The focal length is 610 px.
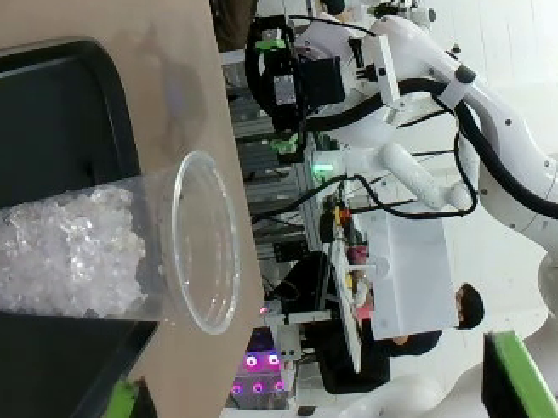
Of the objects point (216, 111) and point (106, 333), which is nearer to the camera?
point (106, 333)

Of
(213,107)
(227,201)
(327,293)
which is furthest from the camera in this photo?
(327,293)

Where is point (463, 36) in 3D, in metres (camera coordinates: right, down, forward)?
(1.208, -1.142, 3.800)

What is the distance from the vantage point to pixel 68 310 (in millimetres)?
306

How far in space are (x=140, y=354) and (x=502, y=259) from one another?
4.077 m

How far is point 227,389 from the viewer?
773 mm

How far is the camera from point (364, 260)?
2801 millimetres

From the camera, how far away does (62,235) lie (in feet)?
0.947

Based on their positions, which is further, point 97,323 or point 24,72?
point 97,323

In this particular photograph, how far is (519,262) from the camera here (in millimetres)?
4186

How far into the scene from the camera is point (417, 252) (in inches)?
104.01

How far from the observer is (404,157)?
98.53 inches

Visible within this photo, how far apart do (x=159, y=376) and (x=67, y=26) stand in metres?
0.339

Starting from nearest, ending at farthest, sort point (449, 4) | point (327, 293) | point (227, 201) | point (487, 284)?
point (227, 201) < point (327, 293) < point (449, 4) < point (487, 284)

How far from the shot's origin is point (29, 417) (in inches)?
14.80

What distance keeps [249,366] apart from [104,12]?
2.694m

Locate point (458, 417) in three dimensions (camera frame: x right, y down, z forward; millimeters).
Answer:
(241, 284, 775)

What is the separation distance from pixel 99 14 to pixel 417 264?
228.0cm

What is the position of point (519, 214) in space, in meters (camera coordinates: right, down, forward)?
(0.310, 0.008, 0.749)

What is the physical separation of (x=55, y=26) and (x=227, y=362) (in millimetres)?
497

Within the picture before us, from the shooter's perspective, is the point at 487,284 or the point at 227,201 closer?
the point at 227,201

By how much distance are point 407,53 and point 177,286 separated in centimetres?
57.4

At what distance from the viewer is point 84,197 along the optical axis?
11.90 inches
